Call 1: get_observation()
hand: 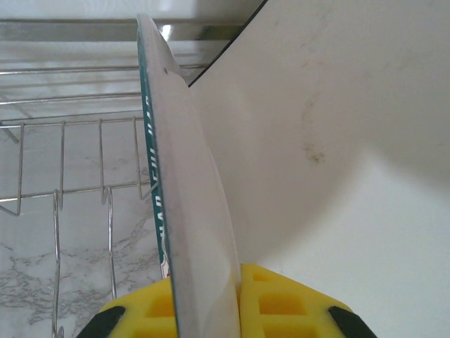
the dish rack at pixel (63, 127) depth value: 250 mm.
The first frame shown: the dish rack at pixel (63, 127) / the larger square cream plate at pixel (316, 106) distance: 225 mm.
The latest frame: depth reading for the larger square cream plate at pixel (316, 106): 129 mm.
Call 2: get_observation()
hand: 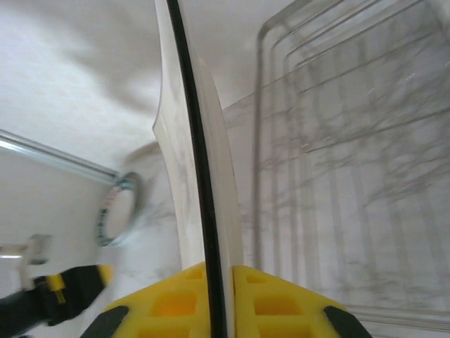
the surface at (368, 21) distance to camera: 399 mm.
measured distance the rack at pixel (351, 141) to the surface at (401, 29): 169 mm.
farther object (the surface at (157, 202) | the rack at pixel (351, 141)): The surface at (157, 202).
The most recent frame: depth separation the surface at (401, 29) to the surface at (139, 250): 274 mm.
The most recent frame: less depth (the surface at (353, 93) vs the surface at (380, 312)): The surface at (380, 312).
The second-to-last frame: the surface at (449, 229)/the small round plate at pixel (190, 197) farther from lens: The surface at (449, 229).
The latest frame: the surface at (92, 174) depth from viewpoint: 897 mm.
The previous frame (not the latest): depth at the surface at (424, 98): 94 mm.
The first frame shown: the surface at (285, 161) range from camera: 144 mm.
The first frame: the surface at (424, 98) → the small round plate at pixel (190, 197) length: 89 mm.
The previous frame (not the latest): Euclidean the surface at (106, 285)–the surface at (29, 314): 58 mm.
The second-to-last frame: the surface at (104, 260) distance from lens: 233 mm.
